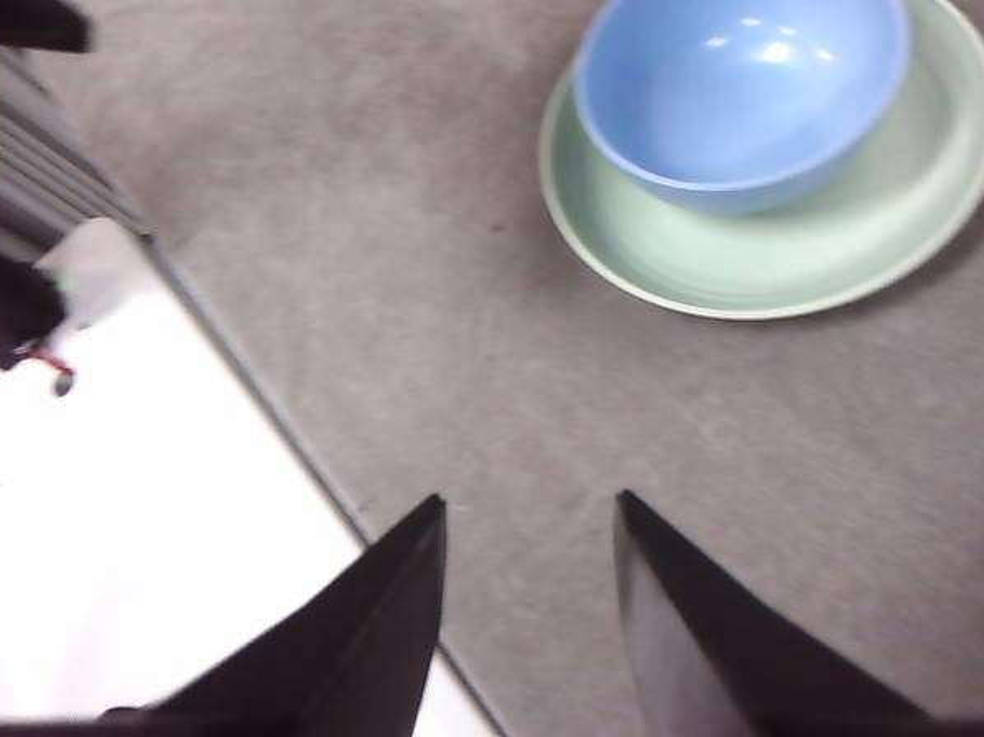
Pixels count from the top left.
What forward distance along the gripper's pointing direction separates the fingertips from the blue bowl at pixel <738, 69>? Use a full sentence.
The approach-axis offset between the TCP and the blue bowl at pixel <738, 69> is 28.8cm.
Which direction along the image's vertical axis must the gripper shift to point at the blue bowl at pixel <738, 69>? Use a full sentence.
In this camera frame, the fingers aim at the blue bowl at pixel <738, 69> once they move up.
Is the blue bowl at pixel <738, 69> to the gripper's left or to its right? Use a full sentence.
To bring the tool in line with the blue bowl at pixel <738, 69>, nudge it right.
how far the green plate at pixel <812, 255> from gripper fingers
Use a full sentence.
The straight-line distance between the gripper tips and the green plate at pixel <812, 255> is 24.9cm.
